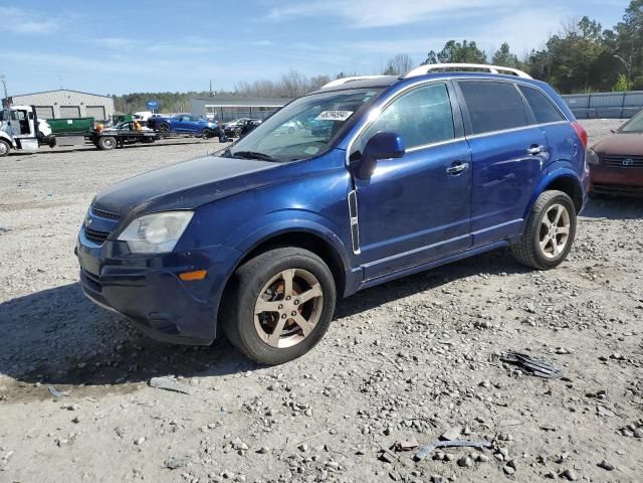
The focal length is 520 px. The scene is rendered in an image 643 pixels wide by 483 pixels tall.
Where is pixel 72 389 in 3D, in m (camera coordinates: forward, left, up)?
(3.24, 1.56, -0.93)

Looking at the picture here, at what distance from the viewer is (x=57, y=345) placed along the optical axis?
12.6 ft

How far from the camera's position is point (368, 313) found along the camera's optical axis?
4.25 meters

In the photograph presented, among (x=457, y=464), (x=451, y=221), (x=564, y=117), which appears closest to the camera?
(x=457, y=464)

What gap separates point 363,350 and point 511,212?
202 cm

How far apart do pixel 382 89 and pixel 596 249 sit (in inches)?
135

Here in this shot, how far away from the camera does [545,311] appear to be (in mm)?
4148

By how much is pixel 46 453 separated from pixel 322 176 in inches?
88.1

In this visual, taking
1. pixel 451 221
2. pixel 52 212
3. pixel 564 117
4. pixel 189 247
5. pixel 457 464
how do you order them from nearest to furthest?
pixel 457 464 < pixel 189 247 < pixel 451 221 < pixel 564 117 < pixel 52 212

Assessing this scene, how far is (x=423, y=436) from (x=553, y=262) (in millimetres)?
3113

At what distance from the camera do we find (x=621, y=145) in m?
7.83

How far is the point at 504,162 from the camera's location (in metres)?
4.46

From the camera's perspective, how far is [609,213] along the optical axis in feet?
25.1

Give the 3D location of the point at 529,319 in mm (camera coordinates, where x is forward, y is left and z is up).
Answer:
(4004, -1614, -603)

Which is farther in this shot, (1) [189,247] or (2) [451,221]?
(2) [451,221]

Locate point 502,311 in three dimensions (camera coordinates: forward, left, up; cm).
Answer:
(419, -147, -57)

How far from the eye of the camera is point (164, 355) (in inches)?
144

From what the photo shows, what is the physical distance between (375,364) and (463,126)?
2.14m

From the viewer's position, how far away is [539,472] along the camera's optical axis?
7.75 feet

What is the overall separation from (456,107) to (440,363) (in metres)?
2.16

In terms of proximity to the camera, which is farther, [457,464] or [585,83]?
[585,83]

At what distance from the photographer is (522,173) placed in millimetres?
4621

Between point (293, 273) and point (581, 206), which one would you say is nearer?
point (293, 273)
